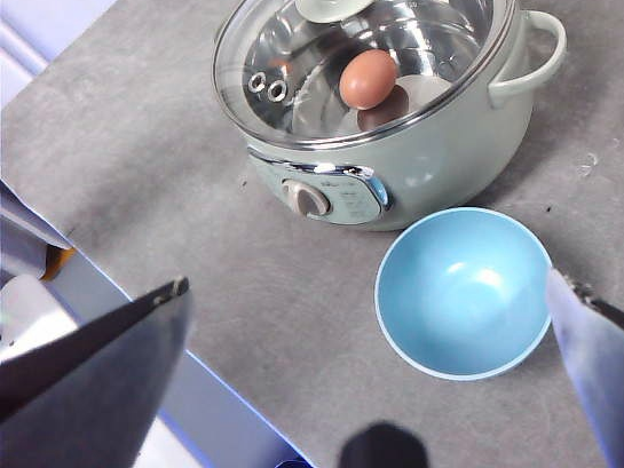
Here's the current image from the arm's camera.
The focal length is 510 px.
The egg @ (370, 73): how wide?
(A) 5.3cm
(B) 9.1cm
(C) 3.1cm
(D) 15.4cm
(A)

What is the distance between the camera and the bowl?
(A) 18.9cm
(B) 81.1cm
(C) 9.2cm
(D) 39.2cm
(D)

